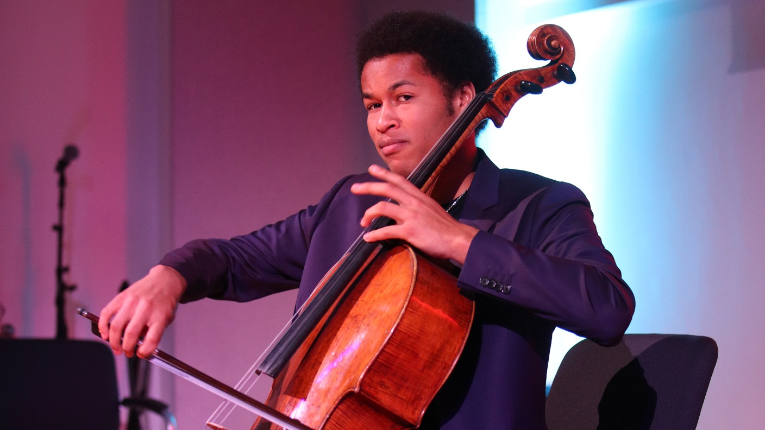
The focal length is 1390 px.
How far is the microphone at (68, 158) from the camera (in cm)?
586.3
